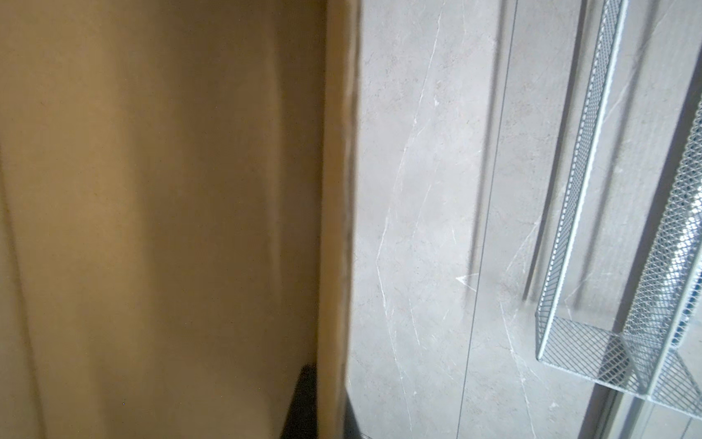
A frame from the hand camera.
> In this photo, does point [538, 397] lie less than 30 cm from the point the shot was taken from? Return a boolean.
False
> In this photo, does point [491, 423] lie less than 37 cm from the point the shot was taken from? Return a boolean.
False
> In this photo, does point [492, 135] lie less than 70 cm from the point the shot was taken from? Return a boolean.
True
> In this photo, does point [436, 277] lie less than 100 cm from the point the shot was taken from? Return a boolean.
True
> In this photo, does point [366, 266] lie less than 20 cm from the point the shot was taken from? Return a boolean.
False
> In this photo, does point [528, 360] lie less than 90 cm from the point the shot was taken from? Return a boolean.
True
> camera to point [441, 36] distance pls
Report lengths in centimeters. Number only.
38.6
